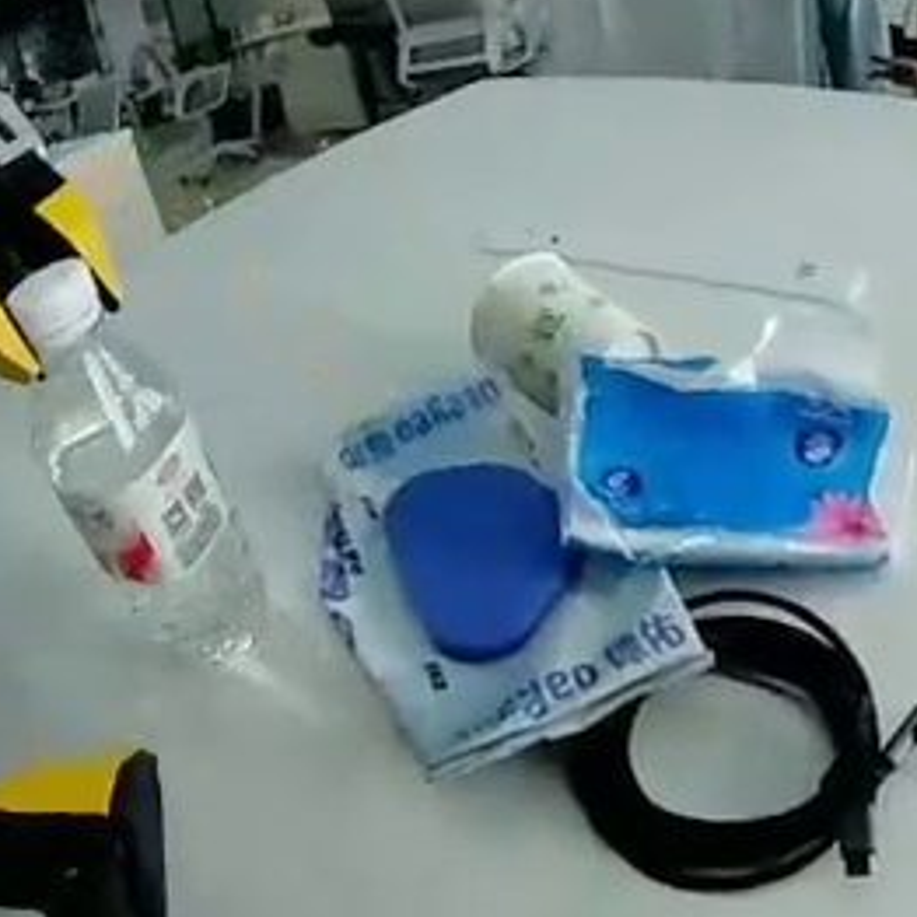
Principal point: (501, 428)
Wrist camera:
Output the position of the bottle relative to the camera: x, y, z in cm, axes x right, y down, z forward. (-14.8, 0.6, 22.4)
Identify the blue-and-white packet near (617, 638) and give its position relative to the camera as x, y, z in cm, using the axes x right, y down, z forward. (2.6, 8.0, 27.1)
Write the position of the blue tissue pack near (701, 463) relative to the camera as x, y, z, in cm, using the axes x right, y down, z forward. (6.4, 1.5, 30.8)
